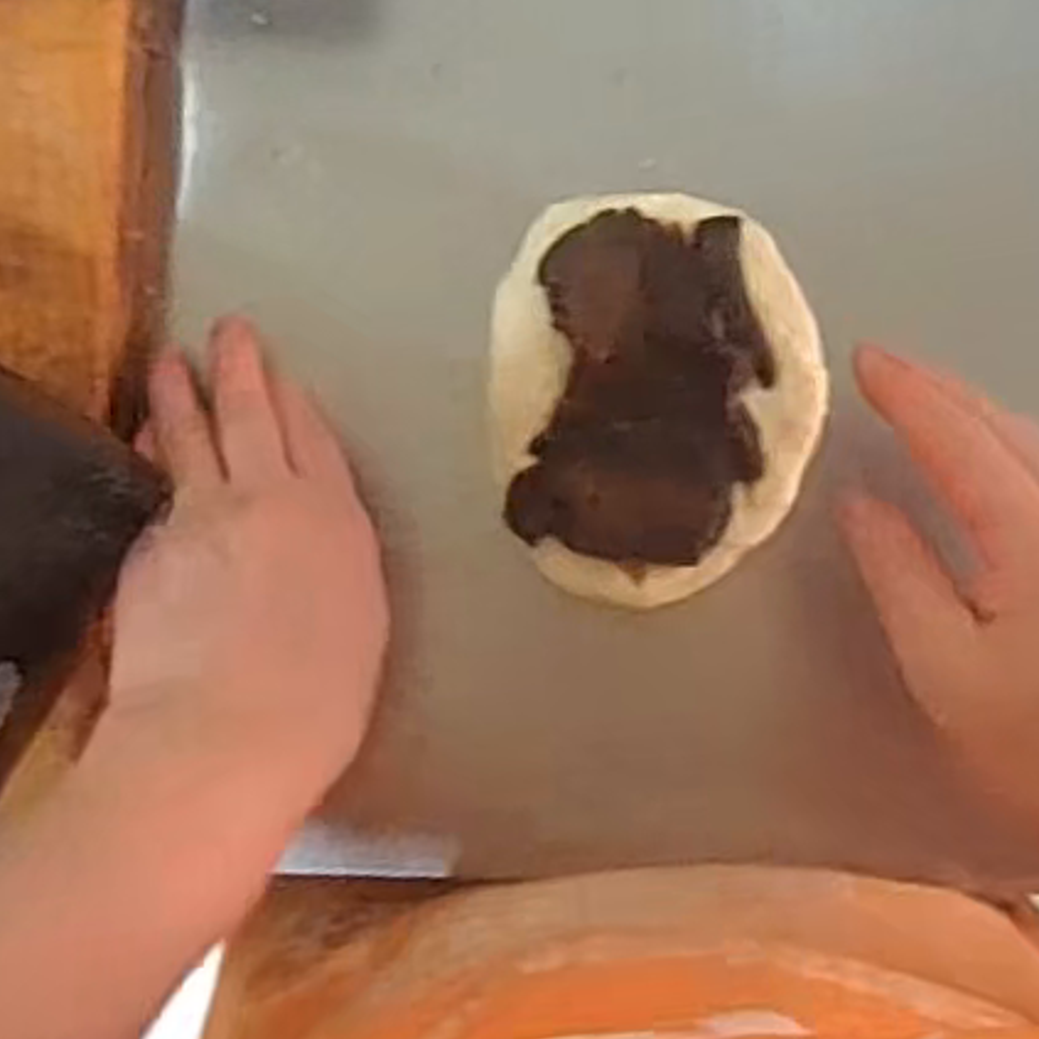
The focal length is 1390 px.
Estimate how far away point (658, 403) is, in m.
0.491
